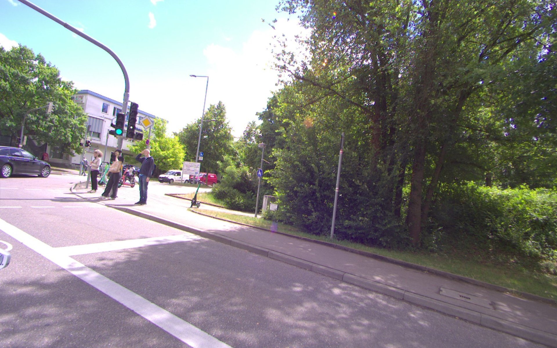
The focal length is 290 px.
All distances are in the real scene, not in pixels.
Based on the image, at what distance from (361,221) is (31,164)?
16897 mm

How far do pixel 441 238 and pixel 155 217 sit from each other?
8.96 meters

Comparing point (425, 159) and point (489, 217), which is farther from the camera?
point (489, 217)

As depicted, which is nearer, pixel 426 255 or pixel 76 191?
pixel 426 255

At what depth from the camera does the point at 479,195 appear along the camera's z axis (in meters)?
11.9

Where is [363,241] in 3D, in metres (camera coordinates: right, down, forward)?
(2.62, 1.80, 8.94)

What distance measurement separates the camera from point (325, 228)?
9012 mm

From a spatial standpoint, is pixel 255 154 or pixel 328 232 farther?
pixel 255 154

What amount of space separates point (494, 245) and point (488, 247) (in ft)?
1.18

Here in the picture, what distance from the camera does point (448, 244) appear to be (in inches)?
395

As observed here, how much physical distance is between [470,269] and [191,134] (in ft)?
82.5

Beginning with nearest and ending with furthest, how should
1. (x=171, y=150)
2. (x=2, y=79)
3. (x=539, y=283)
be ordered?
(x=539, y=283)
(x=2, y=79)
(x=171, y=150)

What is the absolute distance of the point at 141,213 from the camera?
819 cm

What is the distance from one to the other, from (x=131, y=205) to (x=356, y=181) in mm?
7456

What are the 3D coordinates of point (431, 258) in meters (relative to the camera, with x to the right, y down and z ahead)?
(4.26, 2.08, 8.03)

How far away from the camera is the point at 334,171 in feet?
30.2

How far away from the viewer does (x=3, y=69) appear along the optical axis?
2792 cm

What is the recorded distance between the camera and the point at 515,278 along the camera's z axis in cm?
670

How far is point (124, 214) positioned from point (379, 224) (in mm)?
7420

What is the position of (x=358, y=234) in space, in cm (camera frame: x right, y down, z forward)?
(234, 151, 858)

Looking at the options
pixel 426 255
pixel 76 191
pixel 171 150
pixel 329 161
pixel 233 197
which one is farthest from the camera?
pixel 171 150

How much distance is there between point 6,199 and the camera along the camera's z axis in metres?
8.08

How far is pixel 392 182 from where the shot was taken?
8.21 meters
